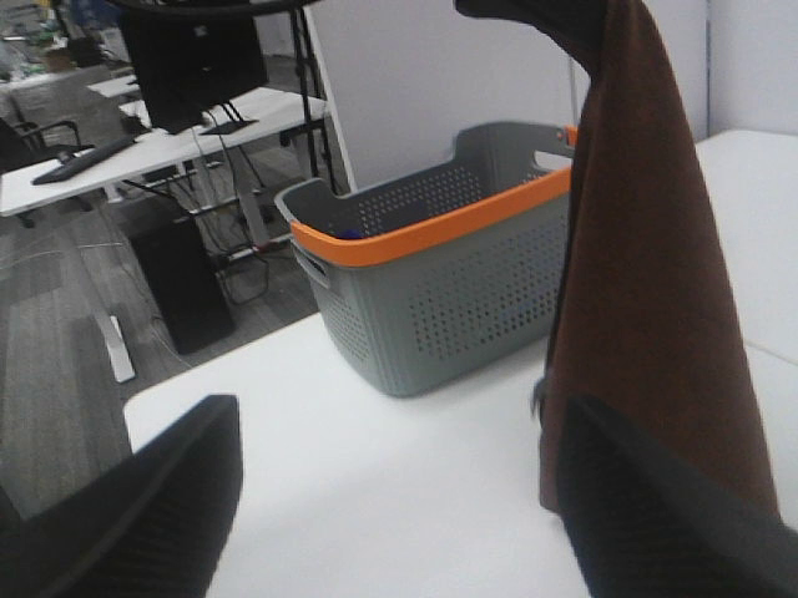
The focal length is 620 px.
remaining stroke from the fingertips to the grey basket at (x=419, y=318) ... 361 mm
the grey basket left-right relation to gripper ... right
